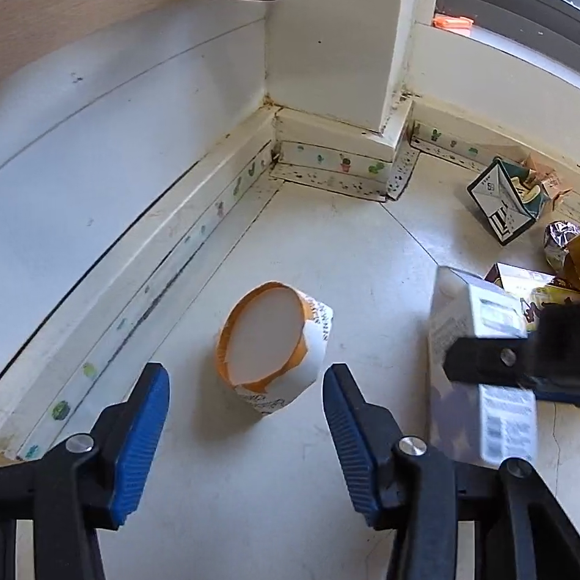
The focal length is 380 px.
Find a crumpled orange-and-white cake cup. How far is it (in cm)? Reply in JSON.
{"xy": [272, 343], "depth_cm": 14.8}
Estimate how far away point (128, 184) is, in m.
0.167
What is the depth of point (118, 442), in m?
0.080
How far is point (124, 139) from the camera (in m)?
0.152
